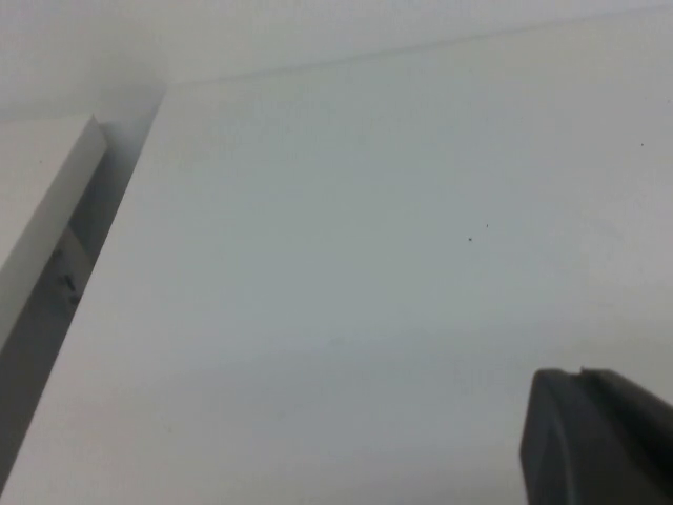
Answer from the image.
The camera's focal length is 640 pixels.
**Is the point at (184, 120) more distant from the camera than 20 centimeters?
[1] No [2] Yes**
[2]

**Is the white panel @ (42, 201) more distant from the camera than 20 centimeters?
[1] Yes [2] No**
[1]

**Is the point at (639, 75) more distant from the camera than 90 centimeters?
[1] Yes [2] No**
[2]

